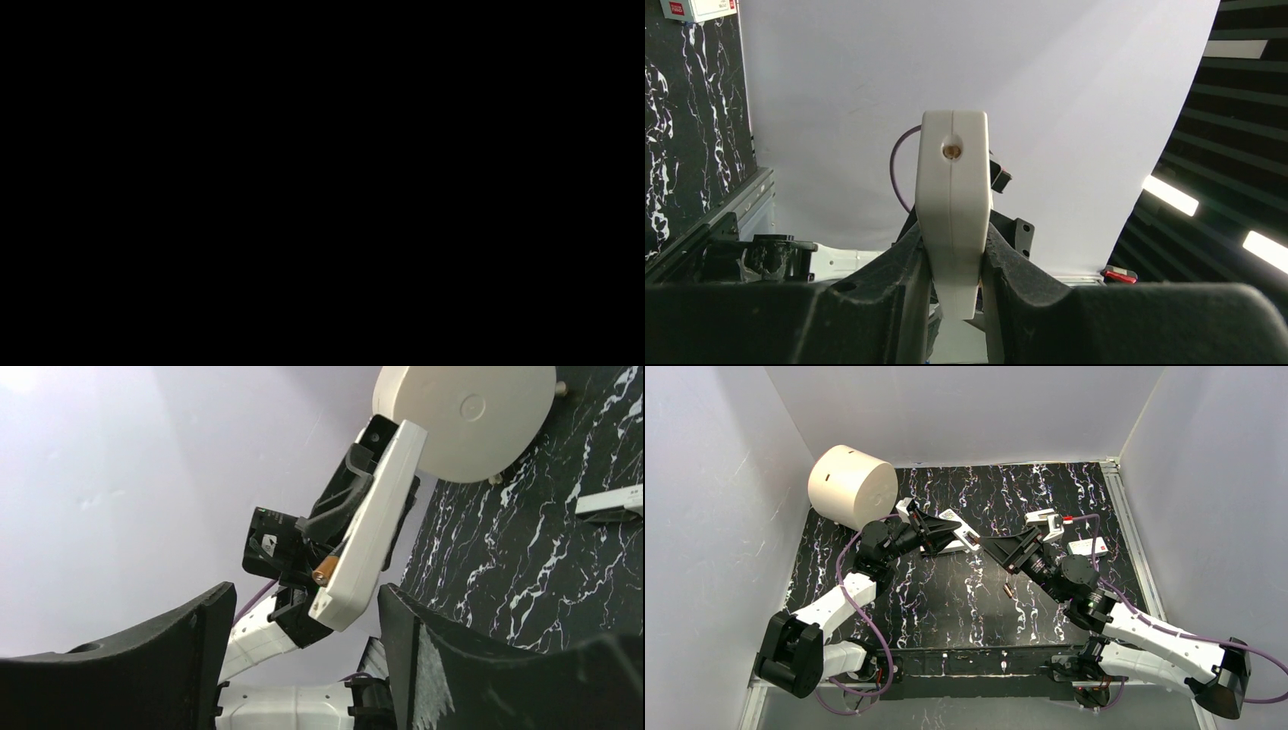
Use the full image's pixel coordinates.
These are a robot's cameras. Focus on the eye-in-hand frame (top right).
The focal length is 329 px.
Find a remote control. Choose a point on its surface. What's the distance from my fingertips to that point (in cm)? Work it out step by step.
Where the fingertips would meet: pixel (955, 224), depth: about 14.9 cm
Remote control: pixel (952, 212), depth: about 8.6 cm
Ahead = object depth - fingertip depth = 8.6 - 14.9 = -6.3 cm
Right of the fingertips: about 0.0 cm
Down from the fingertips: about -1.0 cm
Total distance = sqrt(ahead^2 + right^2 + down^2) = sqrt((-6.3)^2 + 0.0^2 + (-1.0)^2) = 6.4 cm
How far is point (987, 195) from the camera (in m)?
0.086
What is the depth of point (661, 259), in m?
0.398
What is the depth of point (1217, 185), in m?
2.246
